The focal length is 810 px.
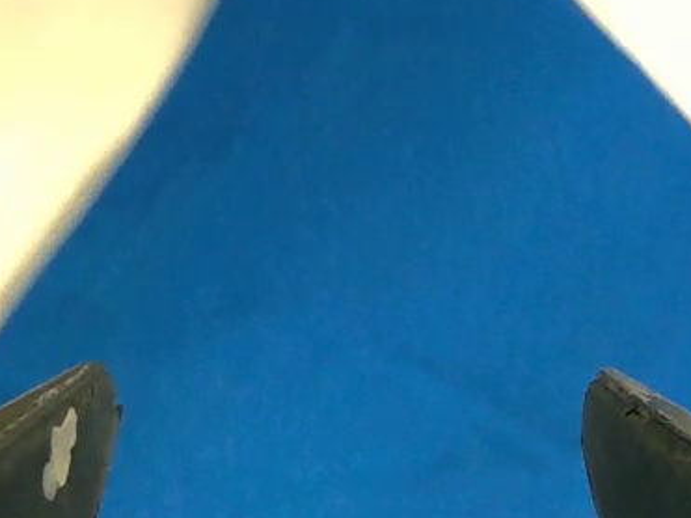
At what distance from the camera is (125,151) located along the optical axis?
0.210 meters

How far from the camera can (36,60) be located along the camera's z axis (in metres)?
0.196

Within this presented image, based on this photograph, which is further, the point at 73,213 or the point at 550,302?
the point at 550,302

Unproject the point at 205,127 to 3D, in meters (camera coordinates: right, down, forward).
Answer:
(-0.037, -0.035, 0.214)

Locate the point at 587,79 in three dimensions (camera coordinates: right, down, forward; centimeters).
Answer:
(7.2, -5.3, 24.1)

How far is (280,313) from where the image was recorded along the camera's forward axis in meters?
0.240

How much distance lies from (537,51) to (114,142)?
121 millimetres

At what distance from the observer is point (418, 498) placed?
283 millimetres

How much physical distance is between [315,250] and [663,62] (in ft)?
0.397

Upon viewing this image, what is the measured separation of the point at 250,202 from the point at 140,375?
61 mm

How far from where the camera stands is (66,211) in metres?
0.211

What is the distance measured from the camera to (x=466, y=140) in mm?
237

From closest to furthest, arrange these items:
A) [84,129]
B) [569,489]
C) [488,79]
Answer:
[84,129] → [488,79] → [569,489]

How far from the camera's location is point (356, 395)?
0.851 feet

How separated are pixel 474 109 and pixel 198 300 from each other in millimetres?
97

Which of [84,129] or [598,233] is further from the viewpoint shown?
[598,233]

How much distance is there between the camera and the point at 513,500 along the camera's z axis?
297mm
